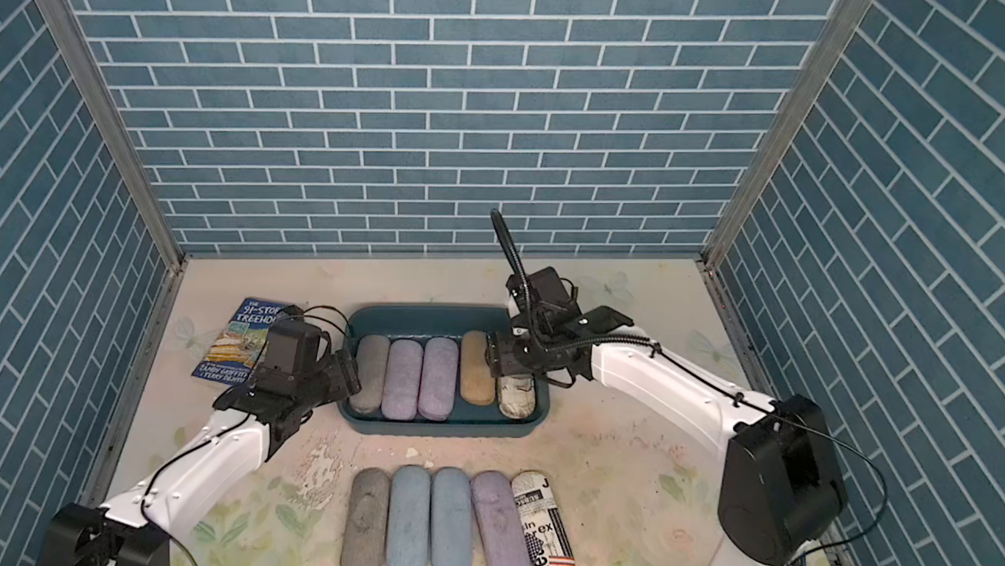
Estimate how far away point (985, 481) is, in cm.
66.8
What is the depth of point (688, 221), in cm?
121.2
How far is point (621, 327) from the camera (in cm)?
63.8
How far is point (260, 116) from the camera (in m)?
1.015
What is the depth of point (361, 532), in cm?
83.3
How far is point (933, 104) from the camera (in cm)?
73.4
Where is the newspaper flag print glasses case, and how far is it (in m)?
(545, 538), 0.828 m
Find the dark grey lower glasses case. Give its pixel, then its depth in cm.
(364, 541), 82.4 cm
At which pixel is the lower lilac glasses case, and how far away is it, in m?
(506, 554), 0.811 m
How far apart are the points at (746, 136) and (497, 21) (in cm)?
52.7
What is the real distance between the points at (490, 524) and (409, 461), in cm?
17.1
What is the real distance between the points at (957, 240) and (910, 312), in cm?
11.4
